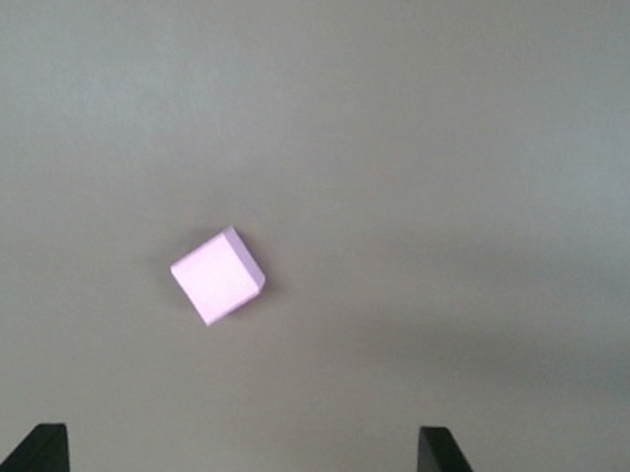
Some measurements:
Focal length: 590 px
Is the surface at (84, 58) at less than 10 inches from the camera? Reply YES or NO. NO
Is the surface at (532, 179) at less than 40 inches from the camera? Reply YES or NO. YES
Is the surface at (378, 294) at less than 48 inches from the camera? Reply YES or NO. YES
Is the surface at (589, 199) at less than 40 inches from the camera? Reply YES or NO. YES
Is the surface at (490, 122) at less than 9.4 inches from the camera? Reply YES or NO. NO
Is the surface at (228, 49) at less than 10 inches from the camera? Reply YES or NO. NO
